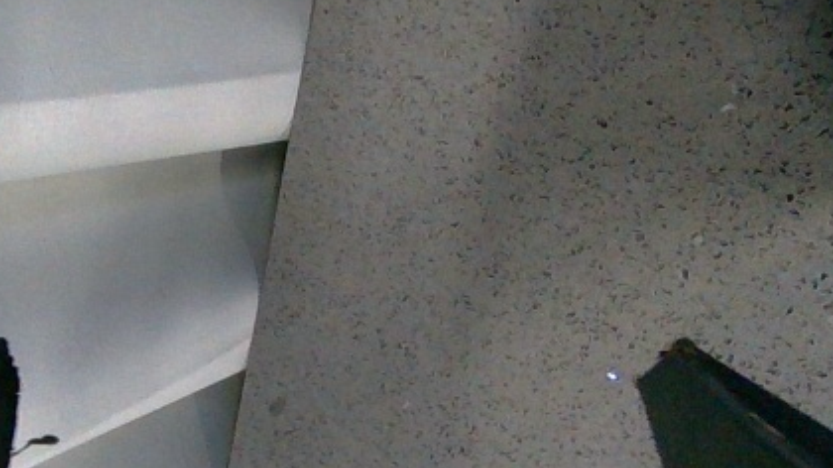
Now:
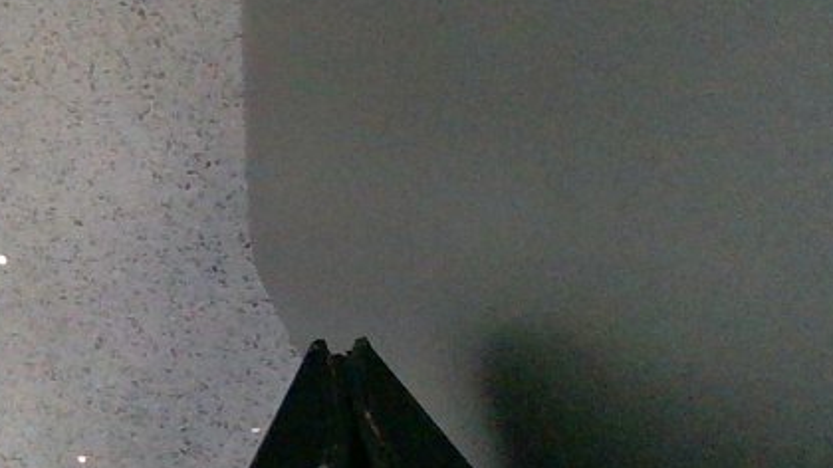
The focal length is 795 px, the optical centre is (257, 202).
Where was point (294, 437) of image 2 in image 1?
on the gripper
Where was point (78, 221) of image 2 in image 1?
[604, 122]
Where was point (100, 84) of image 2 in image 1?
out of view
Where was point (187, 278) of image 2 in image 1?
[743, 203]
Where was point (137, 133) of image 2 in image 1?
[736, 44]
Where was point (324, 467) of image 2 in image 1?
on the gripper
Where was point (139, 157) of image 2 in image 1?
[728, 69]
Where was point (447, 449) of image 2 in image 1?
on the gripper
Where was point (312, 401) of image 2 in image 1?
on the gripper
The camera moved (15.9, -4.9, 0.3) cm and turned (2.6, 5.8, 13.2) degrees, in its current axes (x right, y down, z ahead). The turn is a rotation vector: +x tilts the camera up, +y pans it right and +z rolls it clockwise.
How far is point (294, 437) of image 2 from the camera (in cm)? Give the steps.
Same point in image 1: it moves with the camera, so can't triangulate
Depth by eye ~ 7.9 cm
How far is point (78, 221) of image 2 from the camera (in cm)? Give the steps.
Same point in image 1: (604, 122)
Lens distortion: small
With the camera's turn undone = (604, 122) rotated by (-2.6, -5.8, -13.2) degrees = (489, 95)
Disparity in x = 489 - 78 = 411 px
Pixels from centre = 489 - 257 = 232 px
Depth = (focal length * move right - pixels from centre * move ahead) / disparity = (795 * 15.9 - 232 * 0.3) / 411 = (12640.5 - 69.6) / 411 = 12570.9 / 411 = 30.6 cm
